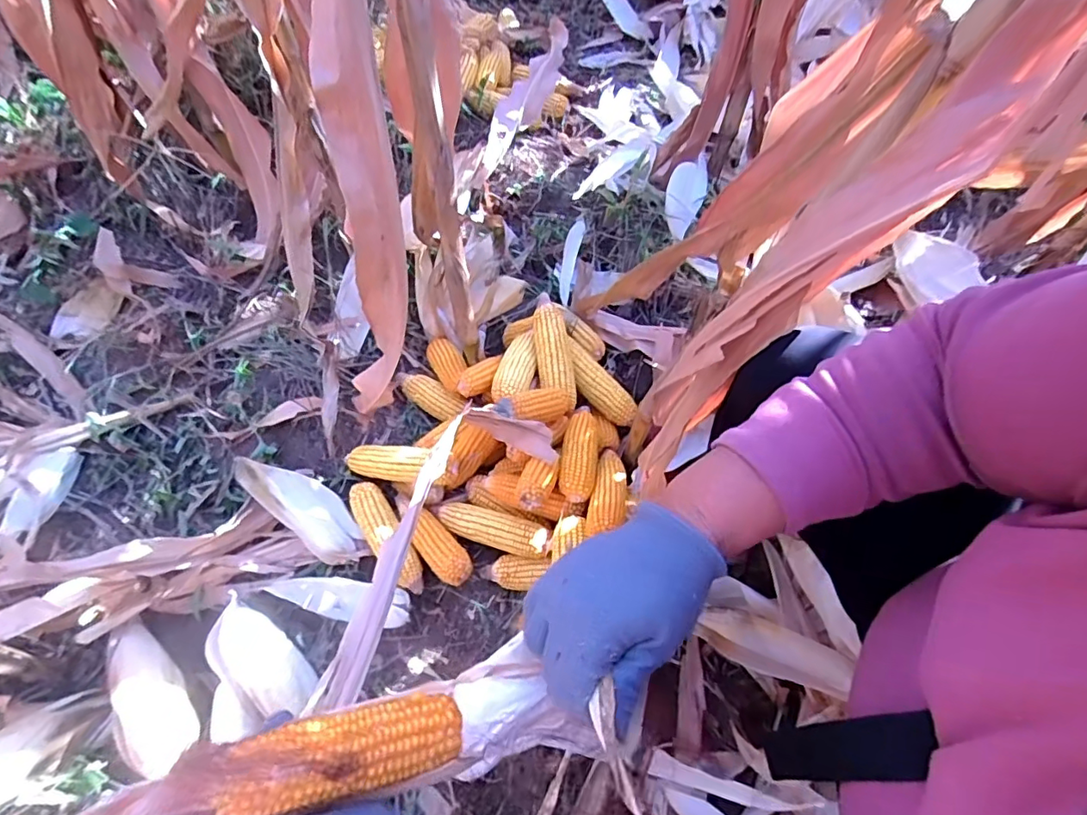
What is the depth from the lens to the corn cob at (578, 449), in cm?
77.6
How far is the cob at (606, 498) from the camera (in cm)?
75.0
